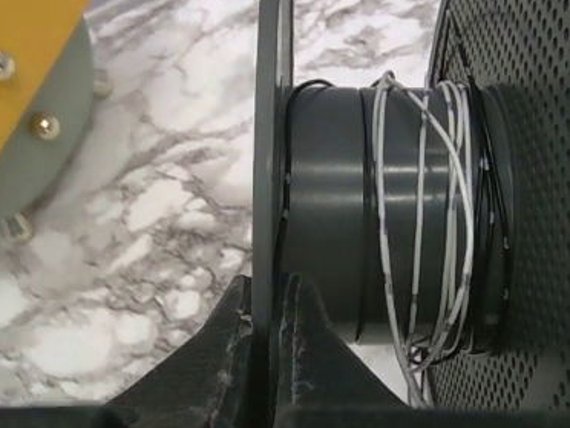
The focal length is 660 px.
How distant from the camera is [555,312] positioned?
14.1 centimetres

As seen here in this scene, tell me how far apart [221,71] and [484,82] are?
1.361 feet

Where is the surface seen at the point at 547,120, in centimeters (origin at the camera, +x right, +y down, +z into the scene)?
(5.9, -2.1, 14.7)

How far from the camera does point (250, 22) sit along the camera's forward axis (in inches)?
23.24

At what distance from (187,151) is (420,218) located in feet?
1.291

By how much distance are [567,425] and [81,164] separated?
59.4 cm

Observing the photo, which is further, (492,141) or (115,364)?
(115,364)

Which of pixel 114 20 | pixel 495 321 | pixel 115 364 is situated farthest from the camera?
pixel 114 20

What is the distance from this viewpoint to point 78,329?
0.502 m

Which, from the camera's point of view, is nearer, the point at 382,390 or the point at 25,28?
the point at 382,390

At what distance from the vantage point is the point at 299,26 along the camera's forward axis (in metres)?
0.560

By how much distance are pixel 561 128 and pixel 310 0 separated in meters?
0.463

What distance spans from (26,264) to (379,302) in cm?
45.2

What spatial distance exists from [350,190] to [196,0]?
0.515 meters

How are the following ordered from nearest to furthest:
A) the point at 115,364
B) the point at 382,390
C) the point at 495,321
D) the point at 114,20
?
1. the point at 382,390
2. the point at 495,321
3. the point at 115,364
4. the point at 114,20

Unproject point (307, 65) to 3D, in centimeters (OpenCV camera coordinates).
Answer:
(1.9, -12.0, 53.5)

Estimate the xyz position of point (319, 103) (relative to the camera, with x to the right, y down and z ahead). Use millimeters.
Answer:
(10, -31, 185)

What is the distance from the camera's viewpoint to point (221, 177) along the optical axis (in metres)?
0.515

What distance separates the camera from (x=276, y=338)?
0.107 m

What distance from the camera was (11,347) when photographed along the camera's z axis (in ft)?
1.713

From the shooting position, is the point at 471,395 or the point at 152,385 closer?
the point at 152,385

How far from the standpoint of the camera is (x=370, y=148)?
17.7 centimetres

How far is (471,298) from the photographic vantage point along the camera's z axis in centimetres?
17.2
